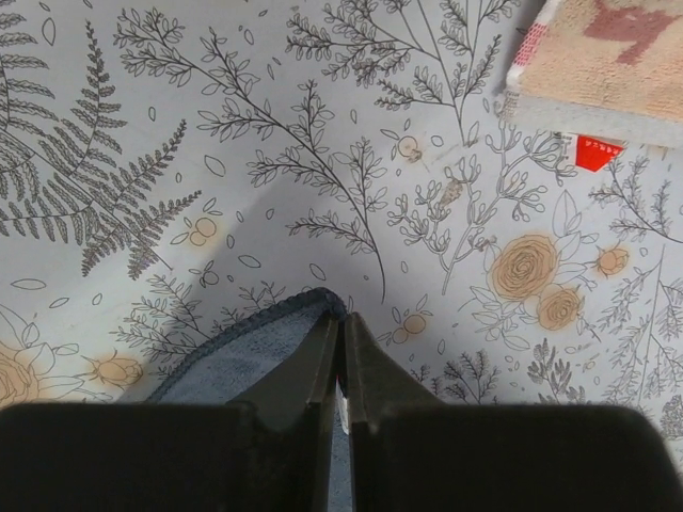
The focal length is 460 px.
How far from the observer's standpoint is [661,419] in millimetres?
327

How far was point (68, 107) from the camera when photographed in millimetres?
167

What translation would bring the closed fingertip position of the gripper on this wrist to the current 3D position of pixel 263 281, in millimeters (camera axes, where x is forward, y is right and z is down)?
(63, -36, -9)

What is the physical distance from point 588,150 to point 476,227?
6.1 cm

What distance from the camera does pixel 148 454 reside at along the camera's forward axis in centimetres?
3.2

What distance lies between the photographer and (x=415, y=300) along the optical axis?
9.26 inches

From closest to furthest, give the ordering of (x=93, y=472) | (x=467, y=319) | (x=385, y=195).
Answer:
1. (x=93, y=472)
2. (x=385, y=195)
3. (x=467, y=319)

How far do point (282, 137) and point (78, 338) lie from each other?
0.13m

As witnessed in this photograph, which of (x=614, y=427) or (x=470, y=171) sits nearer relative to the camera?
(x=614, y=427)

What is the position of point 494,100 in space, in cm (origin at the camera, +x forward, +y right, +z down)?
(20.0, 6.7, -6.8)

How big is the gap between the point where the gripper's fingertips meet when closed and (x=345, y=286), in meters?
0.07

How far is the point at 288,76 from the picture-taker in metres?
0.18

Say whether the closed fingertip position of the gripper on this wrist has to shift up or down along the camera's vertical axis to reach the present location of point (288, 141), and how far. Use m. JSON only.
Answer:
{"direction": "up", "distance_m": 0.068}

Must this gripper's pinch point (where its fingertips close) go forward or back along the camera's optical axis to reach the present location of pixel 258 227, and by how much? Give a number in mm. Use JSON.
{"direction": "forward", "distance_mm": 52}

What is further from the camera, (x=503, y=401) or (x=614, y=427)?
(x=503, y=401)

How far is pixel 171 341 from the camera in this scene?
0.21 metres

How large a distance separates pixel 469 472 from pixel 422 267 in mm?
200

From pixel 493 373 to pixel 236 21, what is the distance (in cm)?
22.6

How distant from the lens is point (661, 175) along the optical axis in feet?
0.78

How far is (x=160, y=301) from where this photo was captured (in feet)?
0.67

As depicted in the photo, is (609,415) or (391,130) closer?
(609,415)

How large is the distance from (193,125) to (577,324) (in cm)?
23.5

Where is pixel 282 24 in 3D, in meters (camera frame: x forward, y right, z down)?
(0.171, -0.022, -0.086)

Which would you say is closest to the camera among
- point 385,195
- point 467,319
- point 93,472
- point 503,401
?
point 93,472

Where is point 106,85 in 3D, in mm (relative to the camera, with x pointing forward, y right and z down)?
(167, -85, -62)

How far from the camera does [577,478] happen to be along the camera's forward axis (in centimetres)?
3.0

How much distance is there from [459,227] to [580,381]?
150mm
